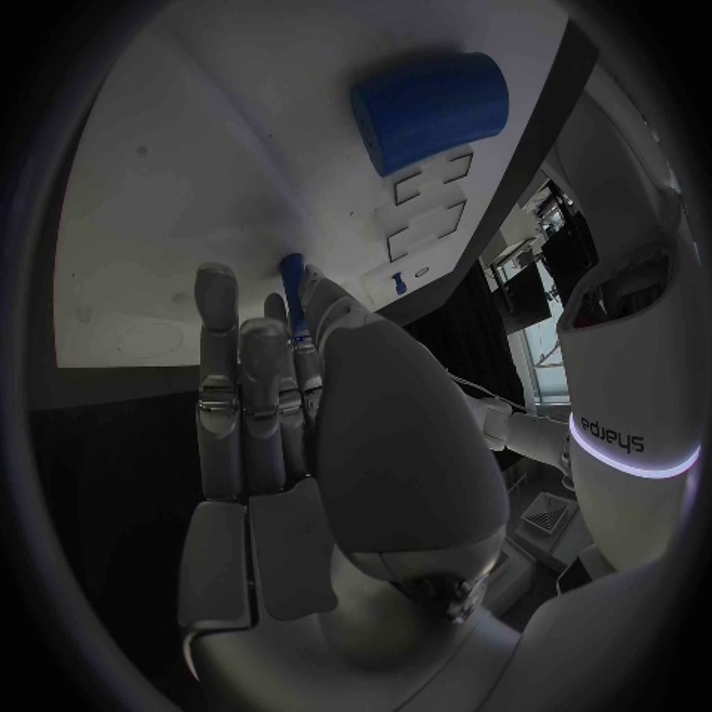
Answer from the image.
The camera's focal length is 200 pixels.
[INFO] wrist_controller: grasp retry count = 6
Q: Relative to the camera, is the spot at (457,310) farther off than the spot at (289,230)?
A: Yes
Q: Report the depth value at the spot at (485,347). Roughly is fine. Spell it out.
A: One hundred twenty-seven centimetres
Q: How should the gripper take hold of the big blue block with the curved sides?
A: Open the fingers wide and grip it firmly across its curved sides.
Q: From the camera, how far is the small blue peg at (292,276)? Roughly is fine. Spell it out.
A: Eleven centimetres
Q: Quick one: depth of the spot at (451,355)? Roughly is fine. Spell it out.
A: One hundred thirty-three centimetres
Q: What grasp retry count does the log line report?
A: 6 retries
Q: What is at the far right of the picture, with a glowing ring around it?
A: A white robot arm
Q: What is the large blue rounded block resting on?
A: A white tabletop
